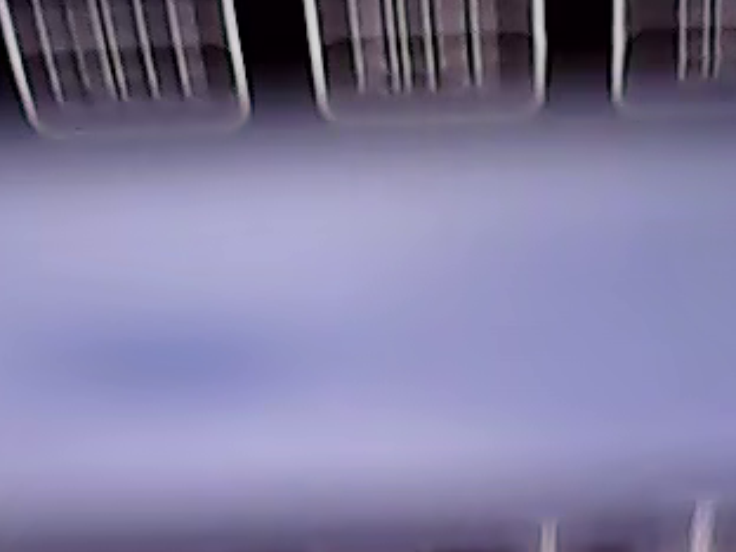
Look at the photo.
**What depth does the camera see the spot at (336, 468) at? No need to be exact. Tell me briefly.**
Approximately 0.30 m.

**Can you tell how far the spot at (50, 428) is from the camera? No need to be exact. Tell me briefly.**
Approximately 0.29 m.

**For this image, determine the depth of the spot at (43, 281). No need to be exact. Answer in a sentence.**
The spot at (43, 281) sits about 0.27 m away.

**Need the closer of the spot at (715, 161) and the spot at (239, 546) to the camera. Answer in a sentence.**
The spot at (715, 161) is closer.

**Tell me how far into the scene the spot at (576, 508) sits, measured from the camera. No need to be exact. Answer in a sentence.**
I'd say 0.30 m.

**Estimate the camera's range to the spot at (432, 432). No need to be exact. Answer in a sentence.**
I'd say 0.29 m.

